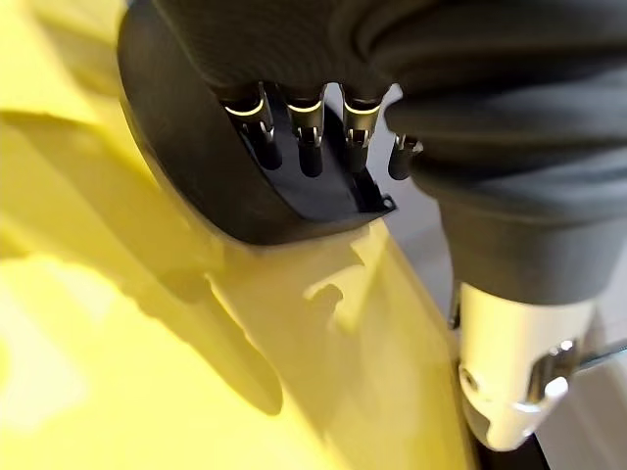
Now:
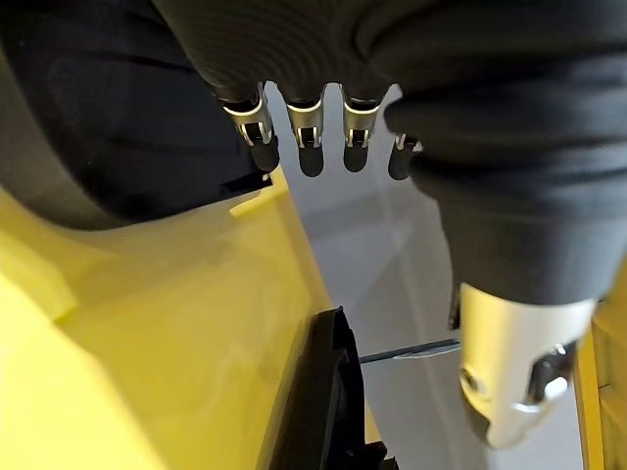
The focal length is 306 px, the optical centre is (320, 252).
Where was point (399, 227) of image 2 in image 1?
hidden
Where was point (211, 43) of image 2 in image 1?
on the gripper
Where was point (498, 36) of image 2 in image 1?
on the gripper
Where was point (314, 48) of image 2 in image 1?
on the gripper
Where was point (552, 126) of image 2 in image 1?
on the gripper
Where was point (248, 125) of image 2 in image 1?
on the gripper
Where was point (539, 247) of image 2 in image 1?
on the gripper
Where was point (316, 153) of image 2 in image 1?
on the gripper
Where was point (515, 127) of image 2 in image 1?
on the gripper
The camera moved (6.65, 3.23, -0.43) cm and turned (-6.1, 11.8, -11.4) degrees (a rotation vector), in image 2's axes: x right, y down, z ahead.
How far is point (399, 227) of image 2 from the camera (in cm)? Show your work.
In image 1: hidden, so can't triangulate
Depth by eye ≈ 76.3 cm
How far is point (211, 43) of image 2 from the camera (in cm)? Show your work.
In image 1: it moves with the camera, so can't triangulate
Depth by eye ≈ 7.2 cm
